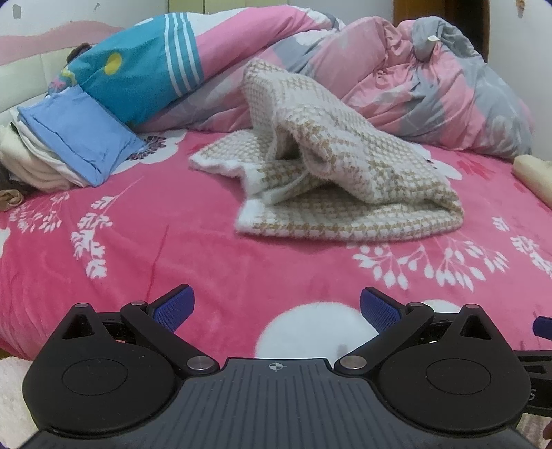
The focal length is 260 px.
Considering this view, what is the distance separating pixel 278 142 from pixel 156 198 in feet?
0.621

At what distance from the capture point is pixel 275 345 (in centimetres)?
17.4

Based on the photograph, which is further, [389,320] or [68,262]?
[68,262]

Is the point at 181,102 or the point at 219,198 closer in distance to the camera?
the point at 219,198

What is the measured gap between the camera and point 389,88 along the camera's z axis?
0.557m

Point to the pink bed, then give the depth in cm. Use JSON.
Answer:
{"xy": [172, 249], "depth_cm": 25.3}

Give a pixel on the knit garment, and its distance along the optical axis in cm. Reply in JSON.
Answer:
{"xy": [345, 180], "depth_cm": 23.5}

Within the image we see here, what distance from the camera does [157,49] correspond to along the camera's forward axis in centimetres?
45.9

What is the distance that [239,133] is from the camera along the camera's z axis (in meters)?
0.453

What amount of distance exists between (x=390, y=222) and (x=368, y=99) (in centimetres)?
43.3

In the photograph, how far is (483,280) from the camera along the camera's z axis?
0.694 feet

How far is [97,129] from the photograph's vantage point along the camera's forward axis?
0.442m

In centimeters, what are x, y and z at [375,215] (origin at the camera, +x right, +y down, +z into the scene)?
(11.2, -1.4, 28.3)

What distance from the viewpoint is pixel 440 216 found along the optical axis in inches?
11.07

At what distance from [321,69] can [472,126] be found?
44.4 cm

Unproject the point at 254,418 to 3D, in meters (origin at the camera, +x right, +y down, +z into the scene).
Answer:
(-0.005, 0.040, 0.043)

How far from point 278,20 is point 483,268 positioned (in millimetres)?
686

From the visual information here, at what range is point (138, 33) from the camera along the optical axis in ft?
1.462

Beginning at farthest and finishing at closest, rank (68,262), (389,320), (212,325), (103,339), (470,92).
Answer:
1. (470,92)
2. (68,262)
3. (212,325)
4. (389,320)
5. (103,339)
